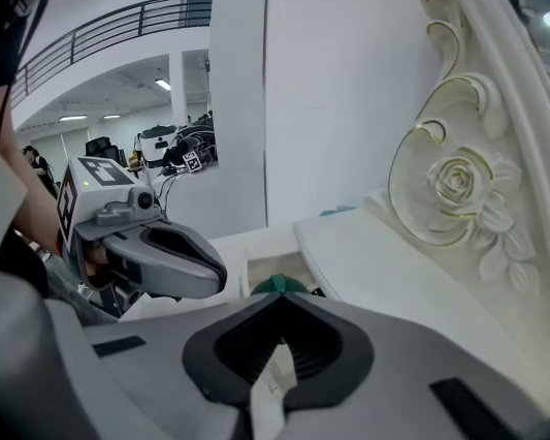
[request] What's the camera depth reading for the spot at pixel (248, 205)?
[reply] Its depth is about 0.919 metres.
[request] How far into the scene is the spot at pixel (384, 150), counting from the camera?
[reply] I'd say 0.202 metres.
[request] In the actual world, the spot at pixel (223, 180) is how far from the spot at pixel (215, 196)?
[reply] Estimated: 0.104 metres.
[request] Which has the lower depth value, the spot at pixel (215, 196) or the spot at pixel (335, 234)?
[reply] The spot at pixel (335, 234) is closer to the camera.
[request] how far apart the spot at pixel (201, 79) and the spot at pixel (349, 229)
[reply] It's about 4.322 metres.
